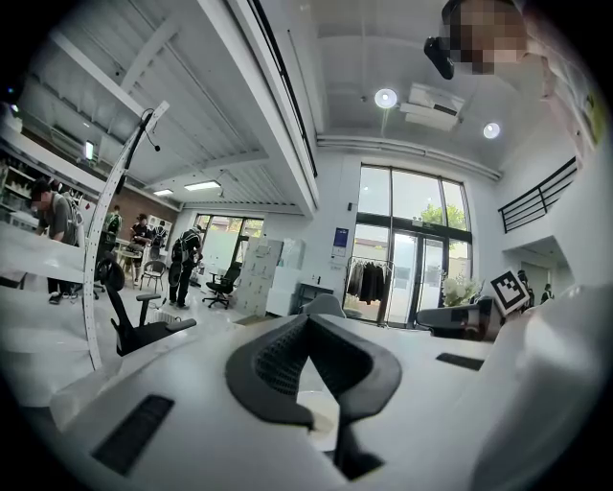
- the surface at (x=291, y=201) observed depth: 3.5 m
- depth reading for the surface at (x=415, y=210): 3.3 m
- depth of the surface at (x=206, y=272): 3.6 m
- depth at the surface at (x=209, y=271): 3.6 m
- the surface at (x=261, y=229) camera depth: 3.8 m
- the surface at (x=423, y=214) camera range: 3.3 m
